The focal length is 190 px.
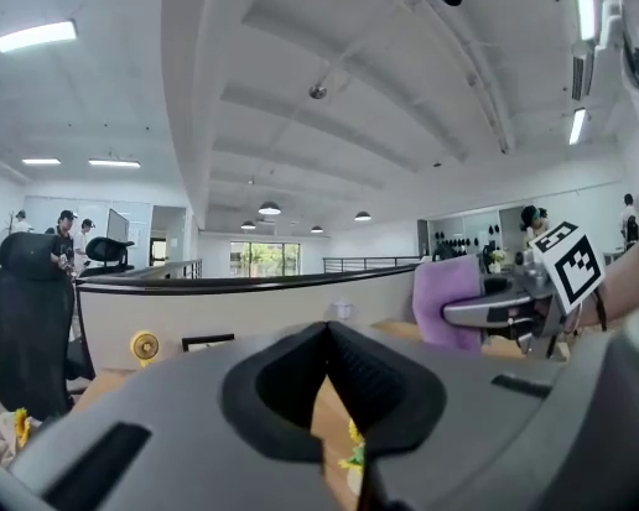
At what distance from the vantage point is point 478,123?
8.161ft

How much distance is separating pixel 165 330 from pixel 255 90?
3455mm

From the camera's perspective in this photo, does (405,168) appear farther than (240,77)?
Yes

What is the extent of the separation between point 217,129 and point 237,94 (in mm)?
952

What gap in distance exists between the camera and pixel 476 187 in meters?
3.885

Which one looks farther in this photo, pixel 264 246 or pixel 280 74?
pixel 264 246

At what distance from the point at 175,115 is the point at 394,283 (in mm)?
1966

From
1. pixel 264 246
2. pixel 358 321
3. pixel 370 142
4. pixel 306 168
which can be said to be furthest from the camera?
pixel 264 246

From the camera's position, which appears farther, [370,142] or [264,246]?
[264,246]

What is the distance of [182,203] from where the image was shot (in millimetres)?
3858

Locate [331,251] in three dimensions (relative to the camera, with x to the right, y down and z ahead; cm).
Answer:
(33.5, -10.3, 531.8)

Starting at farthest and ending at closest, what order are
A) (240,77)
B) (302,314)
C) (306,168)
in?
(306,168) → (240,77) → (302,314)

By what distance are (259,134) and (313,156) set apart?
4.727 feet

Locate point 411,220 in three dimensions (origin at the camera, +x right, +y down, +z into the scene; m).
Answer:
(2.784, -1.004, 5.192)

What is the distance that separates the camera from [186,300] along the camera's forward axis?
0.477 metres

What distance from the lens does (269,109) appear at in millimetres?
2579

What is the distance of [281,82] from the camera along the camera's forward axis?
2129 mm

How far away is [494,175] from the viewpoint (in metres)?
3.471

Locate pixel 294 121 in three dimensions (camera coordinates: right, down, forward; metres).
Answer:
(-0.499, -2.518, 2.981)

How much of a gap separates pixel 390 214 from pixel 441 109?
3392mm

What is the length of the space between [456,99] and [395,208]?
356.8 cm

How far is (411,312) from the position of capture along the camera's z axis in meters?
1.101

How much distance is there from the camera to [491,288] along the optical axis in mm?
196
